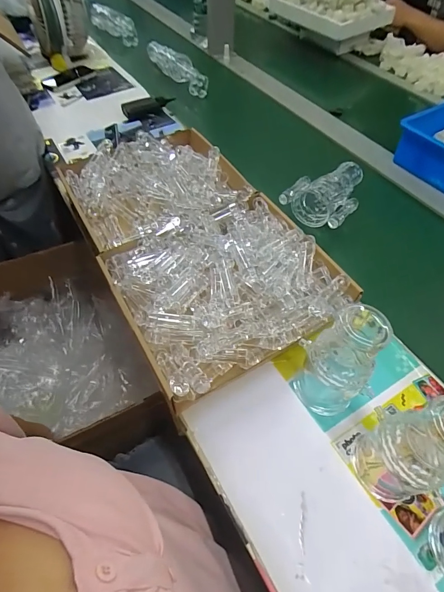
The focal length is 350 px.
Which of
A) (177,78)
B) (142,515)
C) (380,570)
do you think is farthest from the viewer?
(177,78)

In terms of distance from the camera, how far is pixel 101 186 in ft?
2.173

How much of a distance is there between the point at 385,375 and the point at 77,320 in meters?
0.623

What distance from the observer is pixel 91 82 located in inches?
39.43

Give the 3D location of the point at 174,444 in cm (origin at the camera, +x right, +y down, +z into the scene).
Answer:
(-8.1, 25.5, 59.7)

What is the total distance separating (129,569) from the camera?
25.6 cm

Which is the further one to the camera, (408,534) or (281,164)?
(281,164)

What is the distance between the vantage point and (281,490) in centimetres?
41.3

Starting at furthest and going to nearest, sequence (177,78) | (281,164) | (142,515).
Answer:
(281,164), (177,78), (142,515)

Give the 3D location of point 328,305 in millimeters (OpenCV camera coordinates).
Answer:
(144, 13, 472)

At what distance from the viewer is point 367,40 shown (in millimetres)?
1200

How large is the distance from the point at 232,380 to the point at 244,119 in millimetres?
903

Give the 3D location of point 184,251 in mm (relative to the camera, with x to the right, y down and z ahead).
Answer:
(-58, -70, 541)

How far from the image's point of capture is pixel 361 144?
0.874 m

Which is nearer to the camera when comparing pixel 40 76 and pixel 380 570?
pixel 380 570

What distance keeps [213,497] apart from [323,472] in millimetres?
198

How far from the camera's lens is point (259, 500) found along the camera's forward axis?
410mm

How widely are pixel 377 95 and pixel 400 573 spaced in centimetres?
132.8

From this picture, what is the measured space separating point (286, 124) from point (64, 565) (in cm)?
111.1

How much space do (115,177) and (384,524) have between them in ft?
2.283

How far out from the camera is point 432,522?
39.1 centimetres

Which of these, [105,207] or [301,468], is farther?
[105,207]

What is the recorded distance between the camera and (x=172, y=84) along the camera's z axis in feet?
3.572
